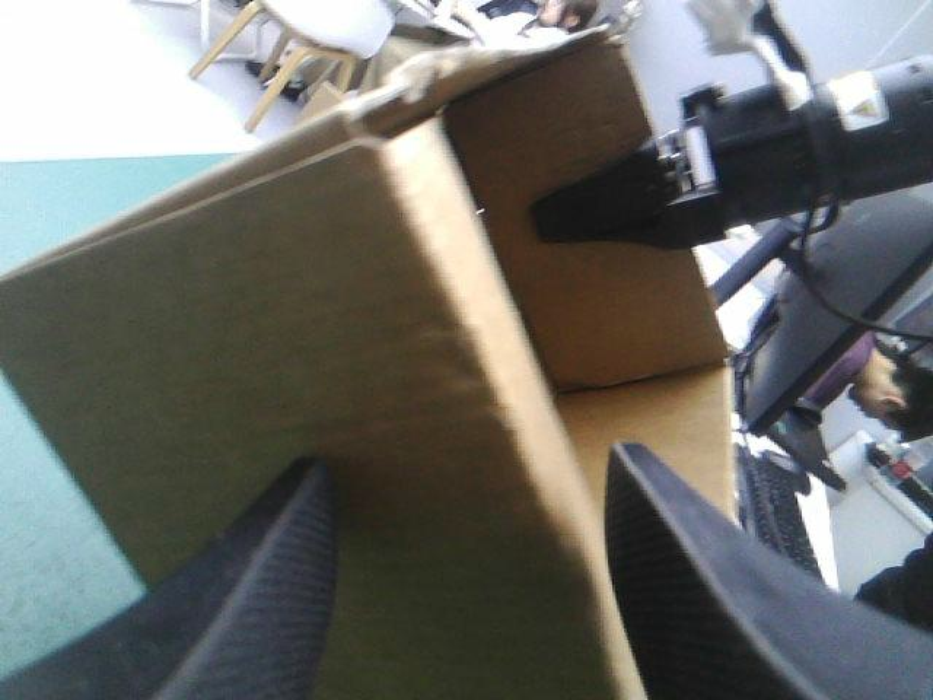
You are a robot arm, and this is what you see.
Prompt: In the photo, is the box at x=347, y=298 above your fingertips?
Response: yes

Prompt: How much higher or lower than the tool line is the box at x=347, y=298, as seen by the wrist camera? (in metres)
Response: up: 0.037

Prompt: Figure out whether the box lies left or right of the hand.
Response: left

